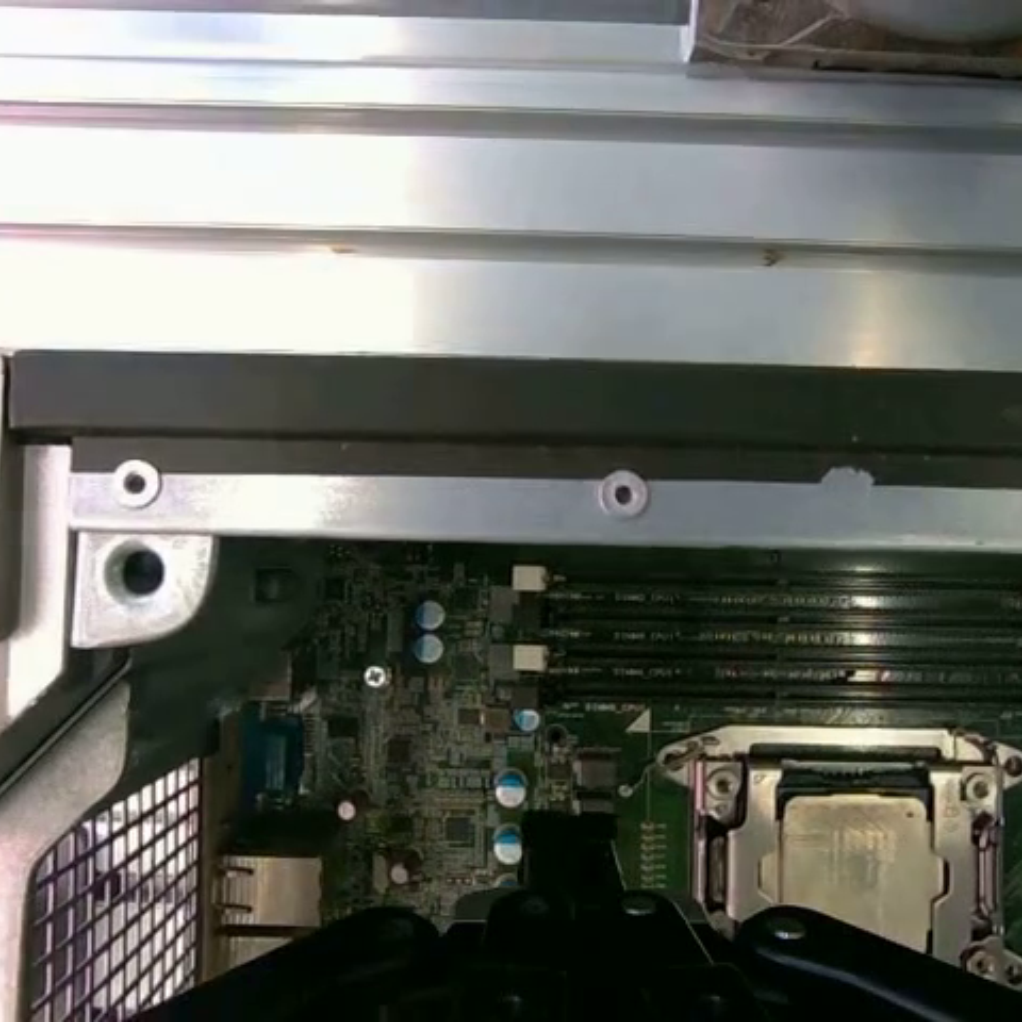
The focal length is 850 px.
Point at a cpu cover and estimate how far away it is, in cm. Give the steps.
Pixel: (748, 842)
Opposite edges: (691, 852), (1002, 858)
Size in pixels = sqrt((1002 - 691)^2 + (858 - 852)^2) = 311 px
Physical size ≈ 8.3 cm
Distance from the camera = focal length * physical size / size in pixels = 850 * 8.3 / 311 = 22.7 cm
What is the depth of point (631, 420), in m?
0.086
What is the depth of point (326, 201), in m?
0.266
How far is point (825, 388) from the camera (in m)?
0.086
